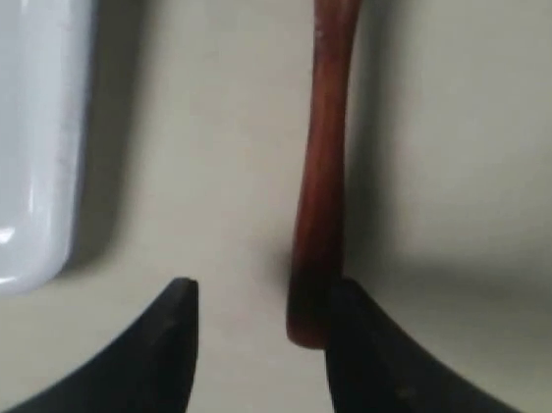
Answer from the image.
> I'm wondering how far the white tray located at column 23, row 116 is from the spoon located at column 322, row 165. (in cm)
7.9 centimeters
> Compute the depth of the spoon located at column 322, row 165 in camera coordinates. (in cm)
11.5 centimeters
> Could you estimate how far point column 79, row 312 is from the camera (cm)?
16.4 centimeters
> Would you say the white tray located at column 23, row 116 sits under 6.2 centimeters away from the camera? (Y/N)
N
